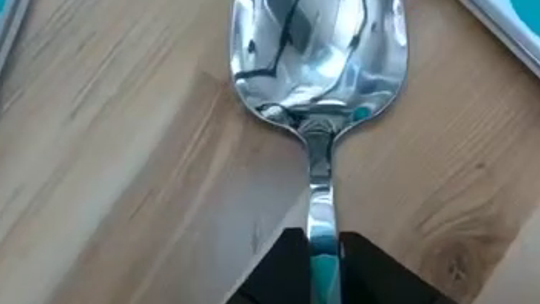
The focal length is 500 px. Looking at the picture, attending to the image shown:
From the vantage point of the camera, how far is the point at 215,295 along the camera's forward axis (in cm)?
10.7

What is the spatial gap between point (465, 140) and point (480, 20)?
0.094 ft

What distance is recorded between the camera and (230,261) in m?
0.108

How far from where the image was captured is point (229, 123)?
0.118 meters

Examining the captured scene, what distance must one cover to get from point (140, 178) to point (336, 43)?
0.055m

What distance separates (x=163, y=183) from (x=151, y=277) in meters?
0.021

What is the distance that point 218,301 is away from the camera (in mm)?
106

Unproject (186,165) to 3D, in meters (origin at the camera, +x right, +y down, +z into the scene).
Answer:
(-0.019, 0.003, 0.116)

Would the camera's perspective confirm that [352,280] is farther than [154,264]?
No

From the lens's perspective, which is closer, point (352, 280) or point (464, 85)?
point (352, 280)

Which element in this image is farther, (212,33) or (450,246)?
(212,33)

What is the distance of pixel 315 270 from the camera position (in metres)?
0.092

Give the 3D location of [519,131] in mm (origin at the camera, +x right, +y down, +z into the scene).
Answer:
(54, -4, 106)

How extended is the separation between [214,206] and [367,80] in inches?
1.76

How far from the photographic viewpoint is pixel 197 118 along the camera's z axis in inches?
4.70

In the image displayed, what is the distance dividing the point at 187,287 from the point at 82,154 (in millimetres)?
42

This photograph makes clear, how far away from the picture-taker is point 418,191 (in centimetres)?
10.6

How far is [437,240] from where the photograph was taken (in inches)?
4.03

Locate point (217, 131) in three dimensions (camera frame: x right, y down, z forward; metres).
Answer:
(-0.012, -0.005, 0.118)

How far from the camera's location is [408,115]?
11.1 centimetres

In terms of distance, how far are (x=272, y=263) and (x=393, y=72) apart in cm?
5.3
